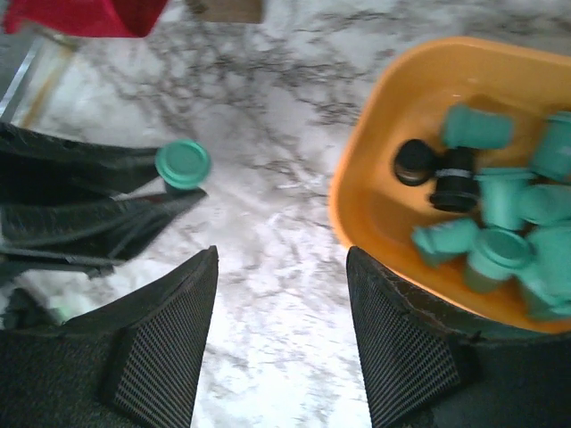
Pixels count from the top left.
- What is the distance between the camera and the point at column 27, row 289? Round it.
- It's about 51 cm away.
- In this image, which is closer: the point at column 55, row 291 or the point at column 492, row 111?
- Closer: the point at column 492, row 111
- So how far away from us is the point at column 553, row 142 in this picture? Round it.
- Roughly 23 cm.
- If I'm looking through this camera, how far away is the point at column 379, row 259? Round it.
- It's roughly 25 cm from the lens.
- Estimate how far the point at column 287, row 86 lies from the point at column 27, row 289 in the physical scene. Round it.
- Estimated: 48 cm.
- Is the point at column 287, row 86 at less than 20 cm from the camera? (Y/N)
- N
